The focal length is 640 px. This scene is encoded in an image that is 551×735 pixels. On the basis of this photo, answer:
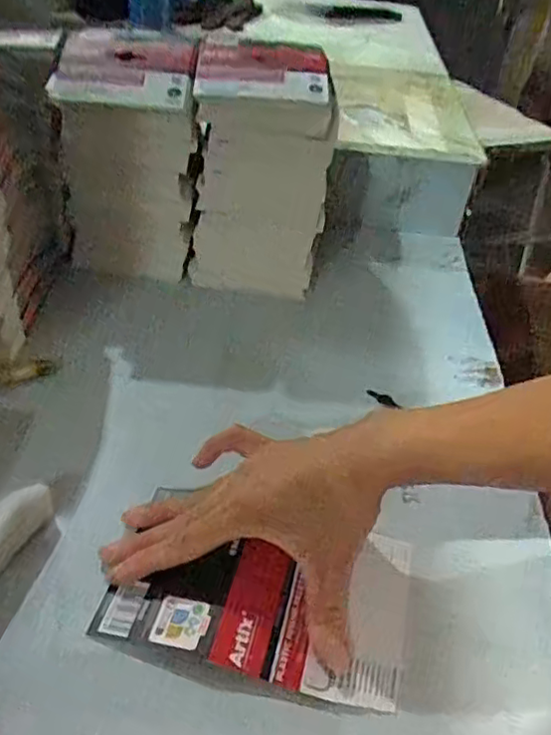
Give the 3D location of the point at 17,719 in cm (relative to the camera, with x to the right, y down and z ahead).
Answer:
(-11.8, 16.1, 28.8)

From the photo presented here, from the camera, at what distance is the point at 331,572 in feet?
1.055

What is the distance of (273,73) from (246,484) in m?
0.305

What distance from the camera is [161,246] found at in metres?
0.554

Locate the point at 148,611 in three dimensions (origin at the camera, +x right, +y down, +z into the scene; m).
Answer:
(-0.066, 0.126, 0.329)

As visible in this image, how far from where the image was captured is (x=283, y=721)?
29.7 centimetres

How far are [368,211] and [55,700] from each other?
530 mm

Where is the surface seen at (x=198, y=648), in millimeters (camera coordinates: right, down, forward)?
(-38, 139, 314)

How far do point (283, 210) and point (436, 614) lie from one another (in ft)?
1.095

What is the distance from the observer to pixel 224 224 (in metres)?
0.532

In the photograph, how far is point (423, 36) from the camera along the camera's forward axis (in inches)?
40.33

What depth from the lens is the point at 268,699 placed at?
0.991 ft

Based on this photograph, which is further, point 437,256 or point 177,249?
point 437,256

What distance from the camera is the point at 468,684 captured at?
0.321 m

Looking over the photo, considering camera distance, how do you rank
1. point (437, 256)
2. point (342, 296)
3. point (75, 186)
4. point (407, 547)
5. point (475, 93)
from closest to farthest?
point (407, 547), point (75, 186), point (342, 296), point (437, 256), point (475, 93)

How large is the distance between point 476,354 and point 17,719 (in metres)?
0.411

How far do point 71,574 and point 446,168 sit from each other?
50.2cm

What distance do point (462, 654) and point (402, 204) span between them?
1.503 feet

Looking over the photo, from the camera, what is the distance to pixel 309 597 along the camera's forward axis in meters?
0.320

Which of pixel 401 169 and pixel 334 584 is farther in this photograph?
pixel 401 169

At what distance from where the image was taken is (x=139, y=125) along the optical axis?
1.571 feet

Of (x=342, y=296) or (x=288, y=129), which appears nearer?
(x=288, y=129)

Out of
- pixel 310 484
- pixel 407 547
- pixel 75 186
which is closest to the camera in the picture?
pixel 310 484
